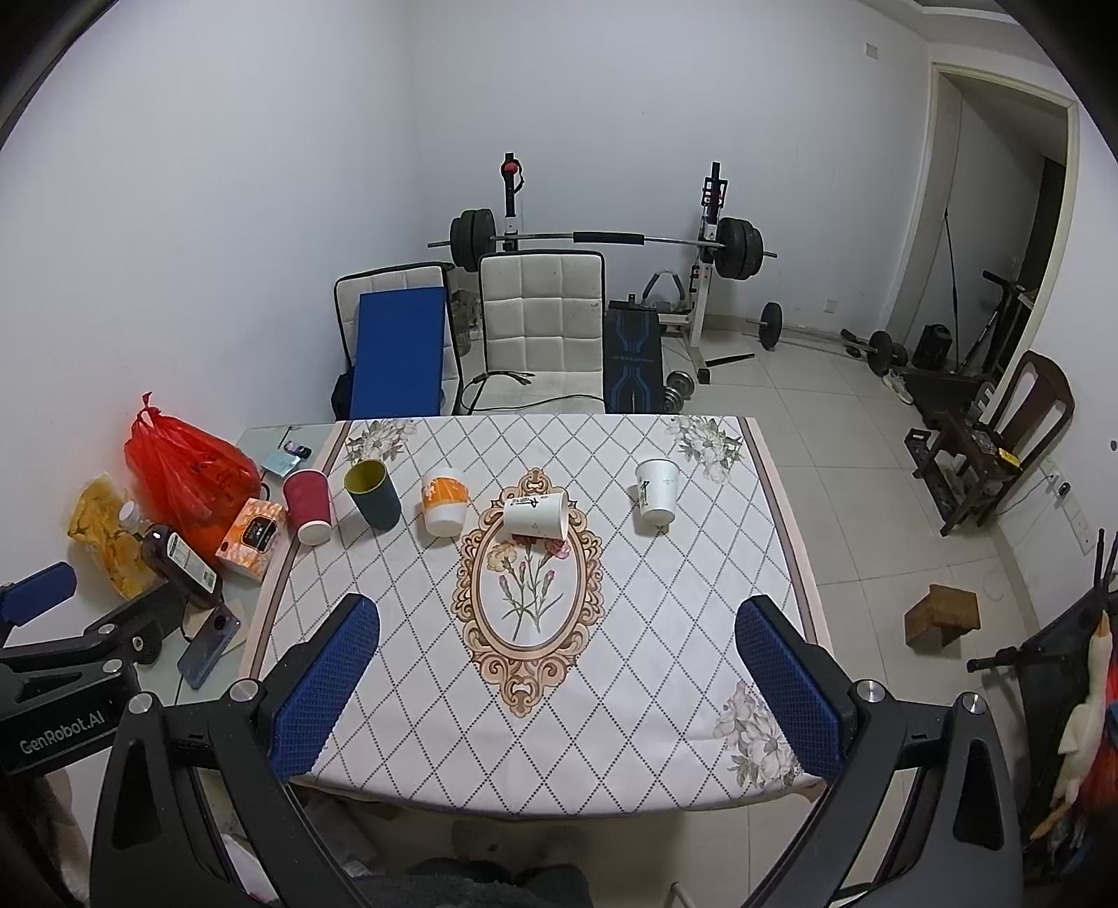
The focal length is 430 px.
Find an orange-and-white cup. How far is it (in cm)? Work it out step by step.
Position in the image: (444, 501)
Opposite edges: (445, 466), (445, 536)
Size in the image = 536 - 466 = 70 px
True size ≈ 11.2 cm
Depth = focal length * true size / size in the image = 430 * 11.2 / 70 = 68.8 cm
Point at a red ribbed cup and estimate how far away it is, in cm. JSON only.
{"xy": [309, 505], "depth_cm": 64.5}
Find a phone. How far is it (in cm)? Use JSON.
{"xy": [210, 647], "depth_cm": 50.6}
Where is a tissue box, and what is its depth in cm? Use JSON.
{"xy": [253, 540], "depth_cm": 60.4}
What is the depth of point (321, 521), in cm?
64.0
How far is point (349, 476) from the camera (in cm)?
63.1
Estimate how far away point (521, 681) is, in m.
0.518
